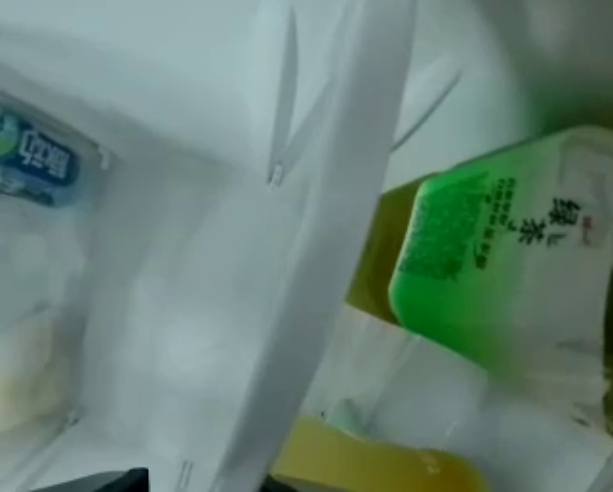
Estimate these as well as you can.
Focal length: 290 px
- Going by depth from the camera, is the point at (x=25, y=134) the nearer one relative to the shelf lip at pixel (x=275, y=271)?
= Yes
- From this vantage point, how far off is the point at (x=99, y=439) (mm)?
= 272
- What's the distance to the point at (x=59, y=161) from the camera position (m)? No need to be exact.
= 0.21
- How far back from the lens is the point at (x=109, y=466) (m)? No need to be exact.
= 0.24
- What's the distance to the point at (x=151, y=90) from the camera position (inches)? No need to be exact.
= 6
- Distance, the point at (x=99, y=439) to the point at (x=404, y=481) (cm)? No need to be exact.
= 40
